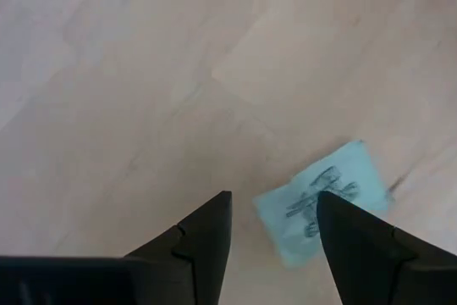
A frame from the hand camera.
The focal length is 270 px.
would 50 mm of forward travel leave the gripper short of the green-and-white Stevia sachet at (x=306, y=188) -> No.
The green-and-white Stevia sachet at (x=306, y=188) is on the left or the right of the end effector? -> right
